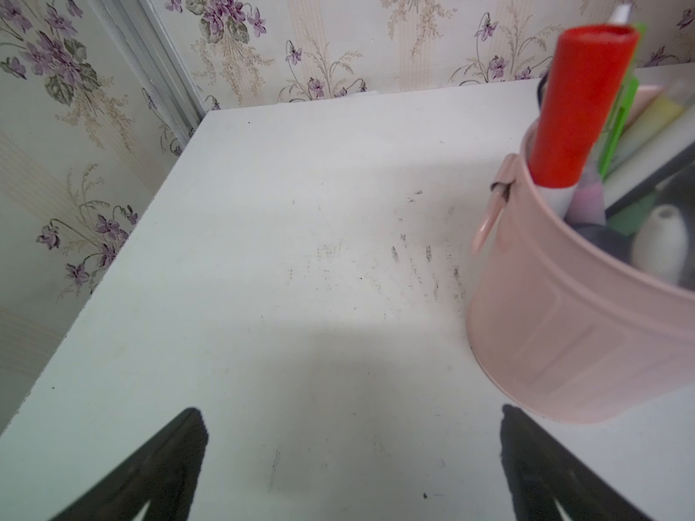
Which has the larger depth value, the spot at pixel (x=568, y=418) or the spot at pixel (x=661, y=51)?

spot at pixel (x=661, y=51)

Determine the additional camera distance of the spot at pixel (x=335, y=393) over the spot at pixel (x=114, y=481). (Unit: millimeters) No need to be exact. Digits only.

109

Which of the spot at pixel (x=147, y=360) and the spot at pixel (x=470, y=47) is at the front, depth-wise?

spot at pixel (x=147, y=360)

